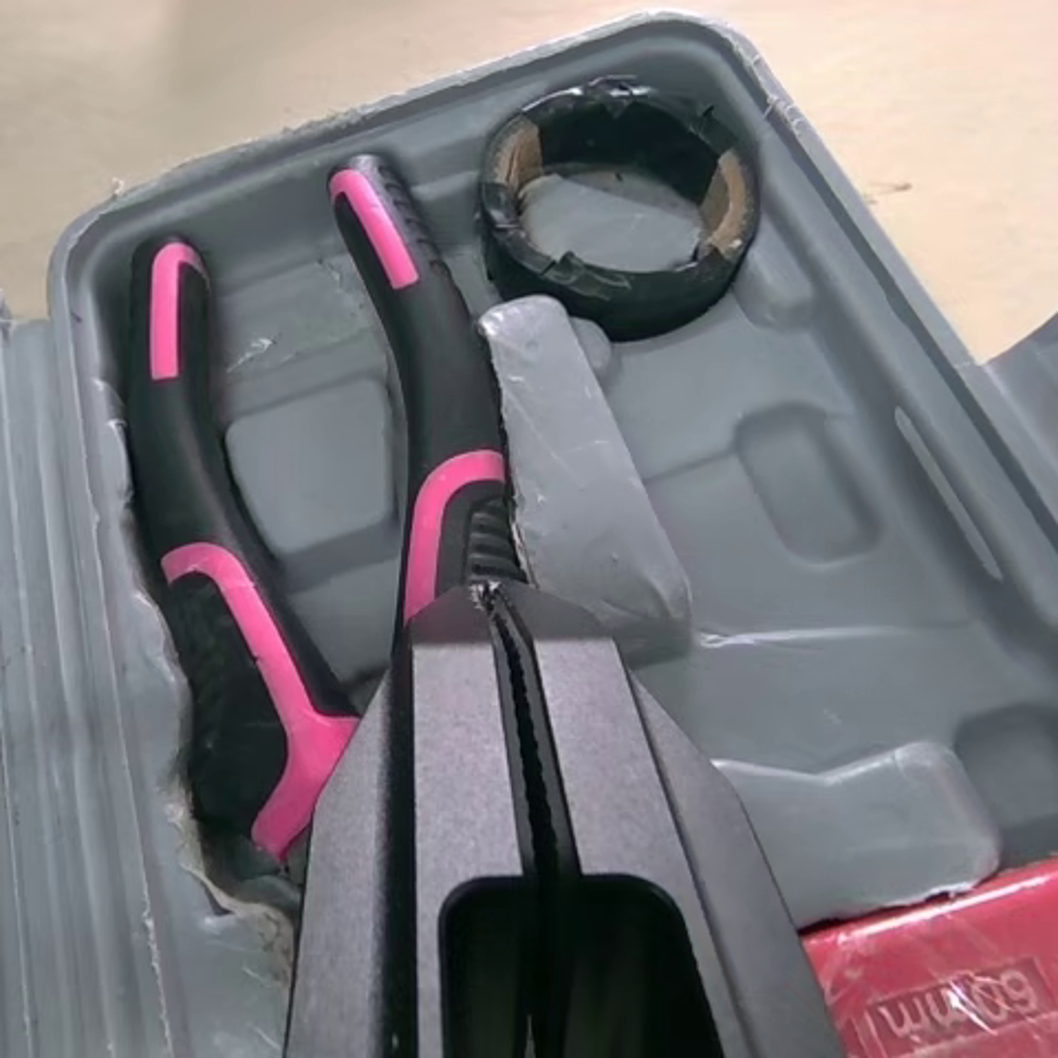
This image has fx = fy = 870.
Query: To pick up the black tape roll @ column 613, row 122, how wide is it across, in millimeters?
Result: 45 mm
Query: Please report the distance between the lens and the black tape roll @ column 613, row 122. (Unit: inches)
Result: 5.7 in
